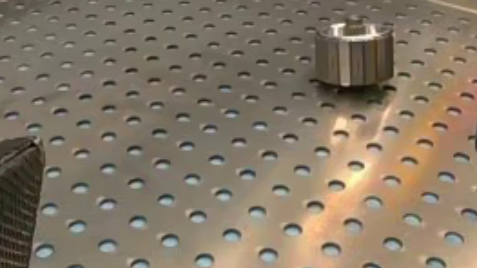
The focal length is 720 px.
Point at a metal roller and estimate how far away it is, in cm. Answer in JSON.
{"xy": [356, 47], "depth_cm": 30.9}
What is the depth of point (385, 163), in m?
0.269
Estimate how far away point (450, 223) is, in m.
0.242
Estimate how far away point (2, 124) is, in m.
0.290
